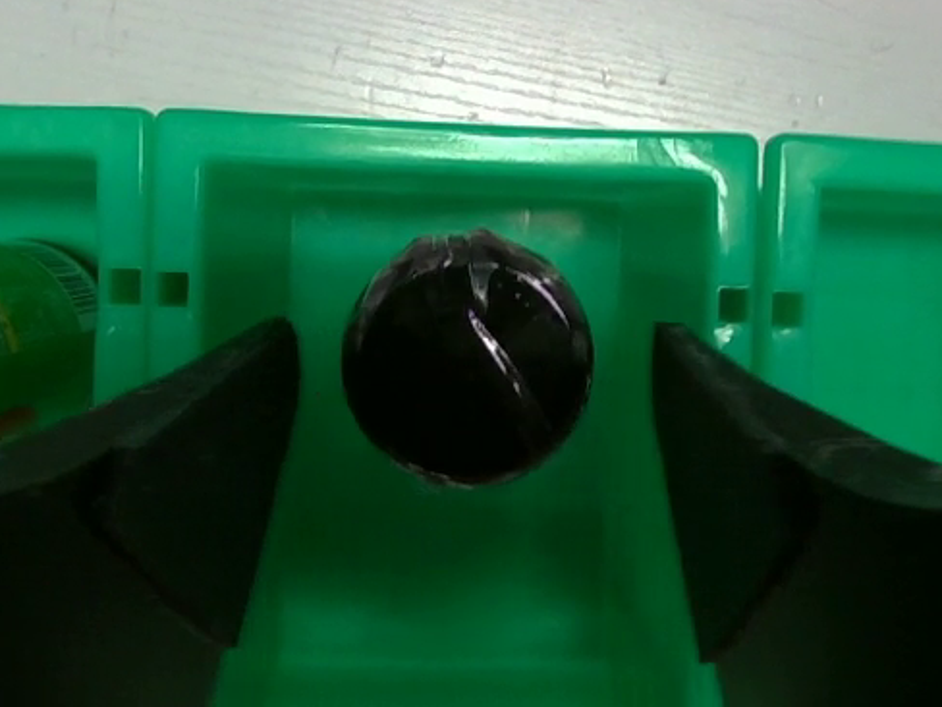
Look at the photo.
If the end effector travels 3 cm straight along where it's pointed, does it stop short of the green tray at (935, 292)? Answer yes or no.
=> yes
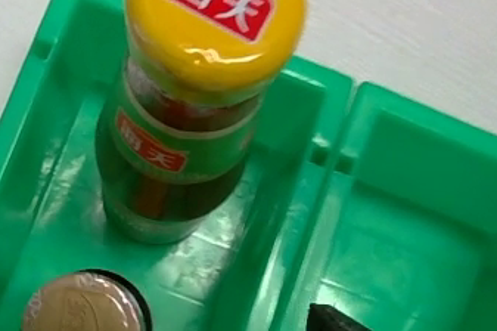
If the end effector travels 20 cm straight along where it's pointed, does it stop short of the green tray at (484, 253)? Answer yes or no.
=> no
